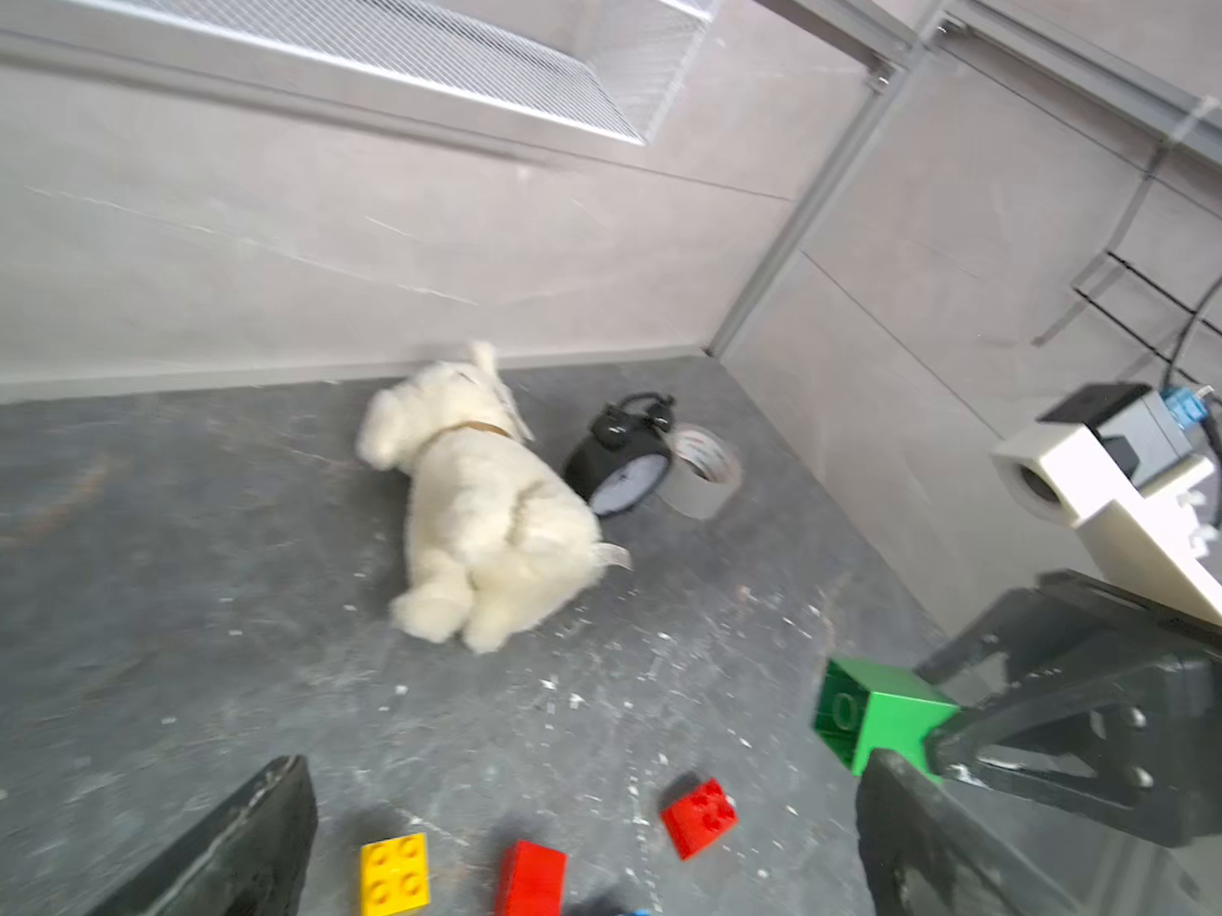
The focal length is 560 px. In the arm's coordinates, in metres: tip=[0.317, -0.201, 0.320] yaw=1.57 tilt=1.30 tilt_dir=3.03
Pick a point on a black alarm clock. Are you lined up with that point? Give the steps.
Black alarm clock: pixel (620, 465)
Where the gripper would land if lowered straight down: below the image
Gap right in the image: about 0.118 m
Gap up in the image: about 0.334 m
Image right, in the arm's axes = (cos(yaw), sin(yaw)) = (cos(1.57), sin(1.57)) = (0.001, 1.000)
Image up, in the arm's axes = (-sin(yaw), cos(yaw)) = (-1.000, 0.001)
Move = gap right * image right + gap up * image up = 0.118 * (0.001, 1.000) + 0.334 * (-1.000, 0.001) = (-0.334, 0.118) m
Goal = tip + move = (0.317, -0.201) + (-0.334, 0.118) = (-0.017, -0.083) m
Length of the move = sqrt((-0.334)^2 + 0.118^2) = 0.354 m
Lined up (within 0.02 m)? 0.354 >= 0.02, so no
